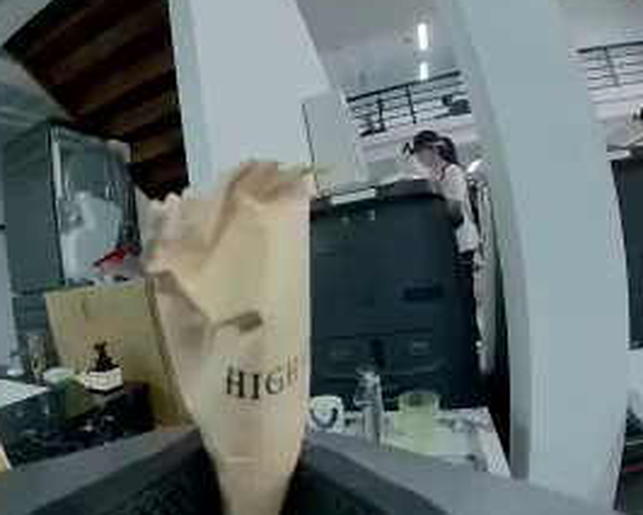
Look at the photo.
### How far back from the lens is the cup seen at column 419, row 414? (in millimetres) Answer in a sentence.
The cup seen at column 419, row 414 sits 677 mm from the camera.

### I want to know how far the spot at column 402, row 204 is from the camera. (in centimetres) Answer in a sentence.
The range from the camera to the spot at column 402, row 204 is 104.7 cm.

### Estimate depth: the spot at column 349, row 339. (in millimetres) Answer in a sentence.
From the lens, the spot at column 349, row 339 is about 1085 mm away.

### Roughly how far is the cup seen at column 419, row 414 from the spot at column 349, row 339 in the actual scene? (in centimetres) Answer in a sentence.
The spot at column 349, row 339 lies at a distance from the cup seen at column 419, row 414 of about 42.5 cm.

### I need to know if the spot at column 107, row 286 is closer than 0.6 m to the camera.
No

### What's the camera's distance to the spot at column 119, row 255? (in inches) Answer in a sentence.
Looking through the camera, the spot at column 119, row 255 is about 51.4 in away.

